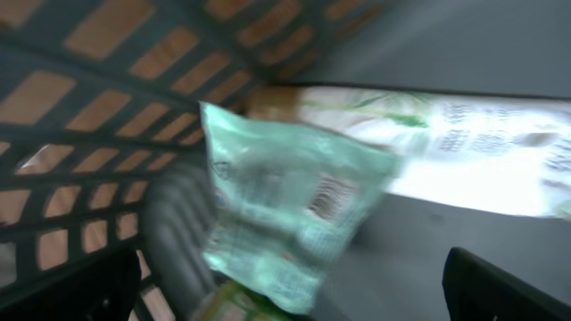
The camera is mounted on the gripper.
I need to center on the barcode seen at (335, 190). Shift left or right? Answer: Right.
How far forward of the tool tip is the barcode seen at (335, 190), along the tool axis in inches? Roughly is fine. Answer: Estimated 2 inches.
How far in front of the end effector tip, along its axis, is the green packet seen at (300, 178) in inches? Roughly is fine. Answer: 2 inches from the fingertips.
